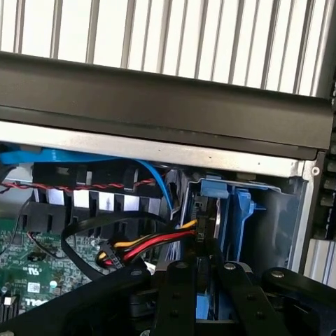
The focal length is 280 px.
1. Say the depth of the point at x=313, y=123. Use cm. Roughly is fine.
15 centimeters
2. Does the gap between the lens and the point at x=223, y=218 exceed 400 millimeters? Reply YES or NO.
NO
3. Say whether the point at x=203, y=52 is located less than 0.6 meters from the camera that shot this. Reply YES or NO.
YES
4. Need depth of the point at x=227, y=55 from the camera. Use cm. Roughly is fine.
32 centimeters
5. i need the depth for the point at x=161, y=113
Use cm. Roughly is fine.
15 centimeters
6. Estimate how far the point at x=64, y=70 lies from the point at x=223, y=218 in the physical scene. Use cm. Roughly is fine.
15 centimeters
